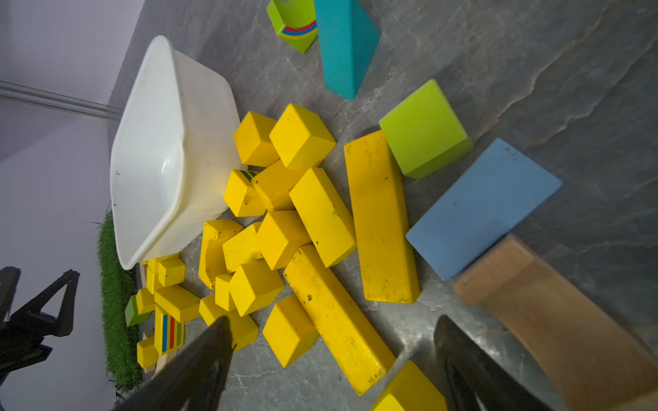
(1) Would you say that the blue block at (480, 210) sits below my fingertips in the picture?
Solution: No.
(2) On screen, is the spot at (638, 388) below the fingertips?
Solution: Yes.
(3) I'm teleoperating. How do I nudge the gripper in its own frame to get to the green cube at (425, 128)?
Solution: Go 4.2 cm right, 6.8 cm up and 4.4 cm forward.
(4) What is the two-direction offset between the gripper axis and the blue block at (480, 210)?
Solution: Go 6.6 cm right and 3.8 cm up.
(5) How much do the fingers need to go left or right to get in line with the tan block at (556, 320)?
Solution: Just about 8.8 cm right.
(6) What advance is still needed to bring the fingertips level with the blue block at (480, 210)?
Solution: Roughly 2.8 cm ahead of the tips.
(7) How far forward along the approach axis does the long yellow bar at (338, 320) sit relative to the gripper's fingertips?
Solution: 3.9 cm or so.
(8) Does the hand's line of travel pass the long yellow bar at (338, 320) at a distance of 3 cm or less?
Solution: No
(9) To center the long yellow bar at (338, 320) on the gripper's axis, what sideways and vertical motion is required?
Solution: You'd move 0.4 cm right and 4.5 cm down.
